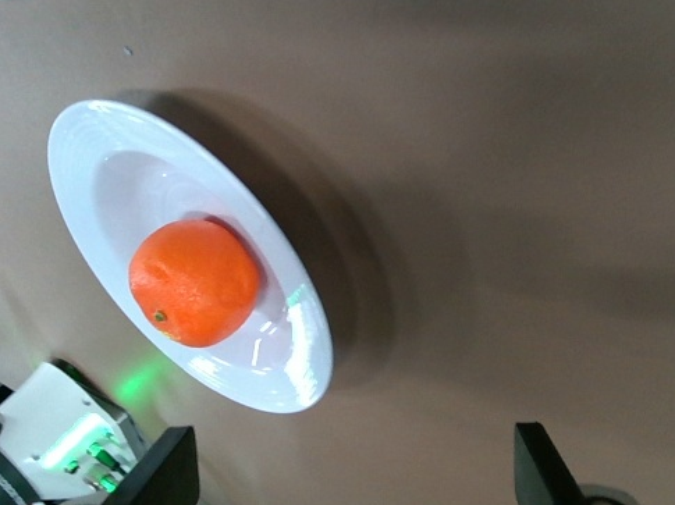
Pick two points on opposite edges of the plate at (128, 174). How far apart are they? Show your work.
Actual size ≈ 20.9 cm
Opposite edges: (68, 109), (314, 404)
Size in pixels = √((314 − 68)² + (404 − 109)²) = 384 px
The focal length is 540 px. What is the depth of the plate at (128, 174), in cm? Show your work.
Depth = focal length × actual size / size in pixels = 540 × 20.9 / 384 = 29.4 cm
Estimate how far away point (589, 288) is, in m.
0.214
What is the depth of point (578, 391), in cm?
24.8
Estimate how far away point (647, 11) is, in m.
0.153
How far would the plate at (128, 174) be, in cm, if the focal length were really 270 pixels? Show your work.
Depth = focal length × actual size / size in pixels = 270 × 20.9 / 384 = 14.7 cm
